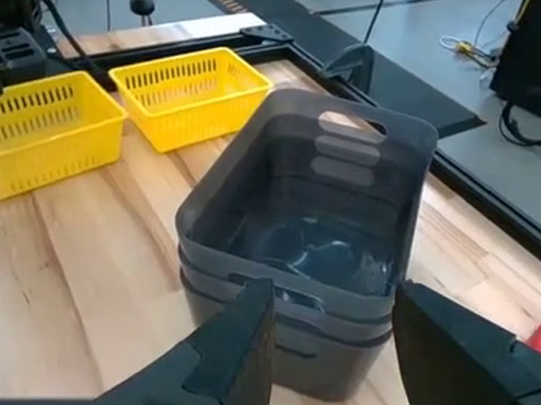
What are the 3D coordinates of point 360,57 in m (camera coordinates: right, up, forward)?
(0.128, 0.203, 0.684)

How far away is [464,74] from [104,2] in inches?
87.43

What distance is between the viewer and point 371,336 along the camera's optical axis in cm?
26.8

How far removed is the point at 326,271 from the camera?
0.427m

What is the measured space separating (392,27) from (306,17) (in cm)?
56.3

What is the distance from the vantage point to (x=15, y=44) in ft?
1.385

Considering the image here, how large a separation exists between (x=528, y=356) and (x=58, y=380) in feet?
1.116

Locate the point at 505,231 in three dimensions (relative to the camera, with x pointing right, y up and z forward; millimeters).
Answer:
(238, -29, 479)

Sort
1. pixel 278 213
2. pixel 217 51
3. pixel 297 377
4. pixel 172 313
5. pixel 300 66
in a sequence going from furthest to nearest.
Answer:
1. pixel 300 66
2. pixel 217 51
3. pixel 278 213
4. pixel 172 313
5. pixel 297 377

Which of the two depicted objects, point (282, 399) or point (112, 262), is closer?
point (282, 399)

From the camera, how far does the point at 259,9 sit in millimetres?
3235

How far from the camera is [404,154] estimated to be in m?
0.402

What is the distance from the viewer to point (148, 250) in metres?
0.434

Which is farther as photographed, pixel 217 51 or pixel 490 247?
pixel 217 51

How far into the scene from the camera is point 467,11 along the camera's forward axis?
11.436 feet

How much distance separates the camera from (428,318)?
3.28 inches

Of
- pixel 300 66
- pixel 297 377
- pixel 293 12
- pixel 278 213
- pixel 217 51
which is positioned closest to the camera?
pixel 297 377

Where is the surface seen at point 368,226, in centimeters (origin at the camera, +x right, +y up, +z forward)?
(9.2, -2.3, 45.3)

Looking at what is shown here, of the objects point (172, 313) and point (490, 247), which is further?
point (490, 247)

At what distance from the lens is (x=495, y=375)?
6.3 centimetres

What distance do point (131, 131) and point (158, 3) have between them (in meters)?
2.918

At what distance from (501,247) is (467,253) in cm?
3.8

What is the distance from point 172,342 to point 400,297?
0.971ft
